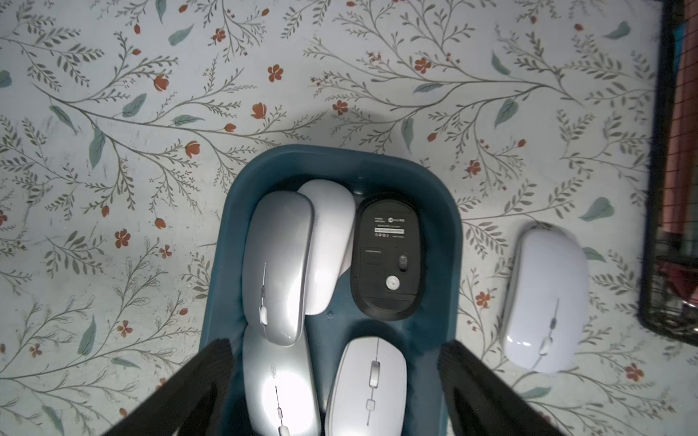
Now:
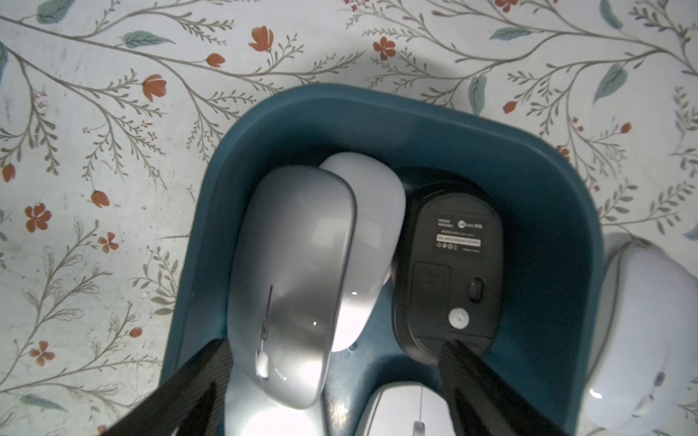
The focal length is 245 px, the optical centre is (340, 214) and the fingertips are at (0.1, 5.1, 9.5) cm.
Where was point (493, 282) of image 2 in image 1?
[415, 257]
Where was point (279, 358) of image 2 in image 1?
[273, 308]
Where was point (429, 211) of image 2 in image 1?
[369, 213]
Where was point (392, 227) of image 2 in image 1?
[344, 225]
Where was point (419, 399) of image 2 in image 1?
[376, 346]
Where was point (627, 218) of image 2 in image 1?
[531, 208]
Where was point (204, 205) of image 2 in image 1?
[225, 222]
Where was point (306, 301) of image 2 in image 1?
[286, 272]
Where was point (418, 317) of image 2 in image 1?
[366, 284]
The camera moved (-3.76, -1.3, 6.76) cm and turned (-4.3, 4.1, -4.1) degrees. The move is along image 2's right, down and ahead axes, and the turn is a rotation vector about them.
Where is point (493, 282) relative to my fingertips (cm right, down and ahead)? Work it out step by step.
Match in image 1: (415, 257)
Lens distortion: small
Without the rotation = (415, 257) rotated by (4.3, -4.1, 4.1) degrees = (393, 242)
Parallax in x = 393 − 493 = -100 px
Pixels from centre = 393 − 340 = 53 px
Depth = (focal length × move right − pixels from centre × move ahead) / parallax = (245 × (-3.76) − 53 × 6.76) / (-100) = (-921.2 − 358.28) / (-100) = -1279.48 / (-100) = 12.8 cm
Right of the camera ≈ 8.1 cm
Down from the camera ≈ 3.3 cm
Offset = (right, down, depth) − fingertips = (8.1, 3.3, 12.8) − (0.1, 5.1, 9.5) = (8.0, -1.8, 3.3) cm
Between the fingers? no
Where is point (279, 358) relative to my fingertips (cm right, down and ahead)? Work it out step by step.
Match in image 1: (273, 308)
Lens distortion: small
Without the rotation = (273, 308) rotated by (4.3, -4.1, 4.1) degrees = (250, 284)
Parallax in y = 284 − 358 = -74 px
Pixels from centre = 284 − 214 = 70 px
Depth = (focal length × move down − pixels from centre × move ahead) / parallax = (245 × (-1.3) − 70 × 6.76) / (-74) = (-318.5 − 473.2) / (-74) = -791.7 / (-74) = 10.7 cm
Right of the camera ≈ -2.7 cm
Down from the camera ≈ 5.9 cm
Offset = (right, down, depth) − fingertips = (-2.7, 5.9, 10.7) − (0.1, 5.1, 9.5) = (-2.8, 0.8, 1.2) cm
Between the fingers? maybe
